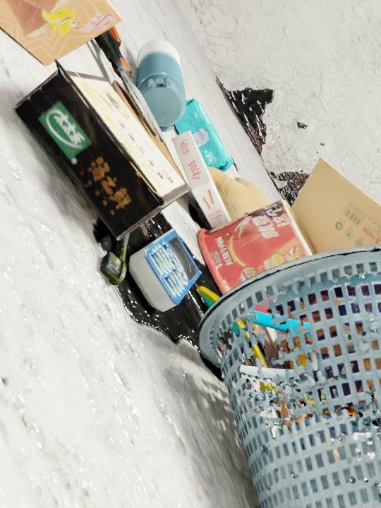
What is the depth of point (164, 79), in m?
0.836
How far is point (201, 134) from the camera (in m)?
0.996
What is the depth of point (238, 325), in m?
0.609
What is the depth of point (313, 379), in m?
0.743
